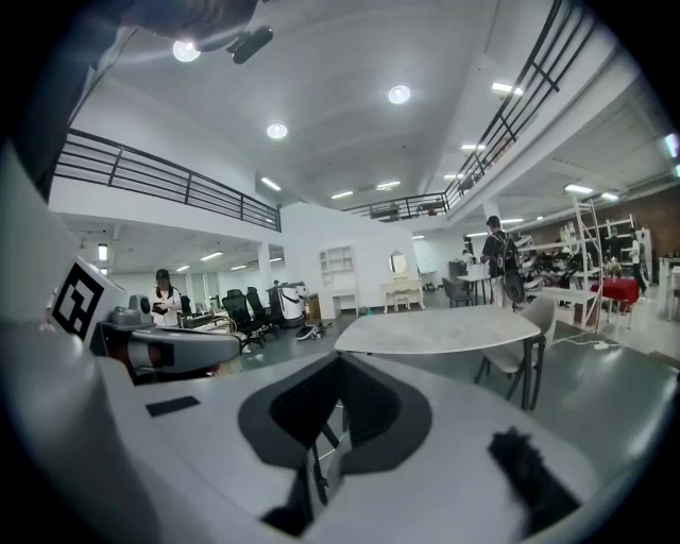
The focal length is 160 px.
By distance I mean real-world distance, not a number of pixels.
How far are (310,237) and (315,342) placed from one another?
3.050m

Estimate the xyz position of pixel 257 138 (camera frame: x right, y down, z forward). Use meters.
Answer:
(-2.761, -4.279, 3.852)

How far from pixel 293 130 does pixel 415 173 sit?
19.420ft

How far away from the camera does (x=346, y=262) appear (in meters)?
4.355

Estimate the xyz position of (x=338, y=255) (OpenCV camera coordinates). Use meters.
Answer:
(-0.140, -0.444, 4.406)

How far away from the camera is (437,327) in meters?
0.898

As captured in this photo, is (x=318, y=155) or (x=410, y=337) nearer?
(x=410, y=337)

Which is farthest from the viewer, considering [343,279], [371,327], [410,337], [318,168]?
[318,168]

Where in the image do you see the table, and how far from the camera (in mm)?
(436, 329), 868 mm

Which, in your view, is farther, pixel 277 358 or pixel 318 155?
pixel 318 155

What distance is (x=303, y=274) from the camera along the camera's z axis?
472.0 centimetres

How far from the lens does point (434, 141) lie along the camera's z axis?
4.575 m

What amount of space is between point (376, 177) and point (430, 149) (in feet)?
9.307

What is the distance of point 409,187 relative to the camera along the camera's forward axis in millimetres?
7957

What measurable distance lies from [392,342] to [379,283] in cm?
347.7

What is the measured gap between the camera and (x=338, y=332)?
10.060 feet

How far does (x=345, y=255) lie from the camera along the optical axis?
4.351m

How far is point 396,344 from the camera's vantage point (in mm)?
789
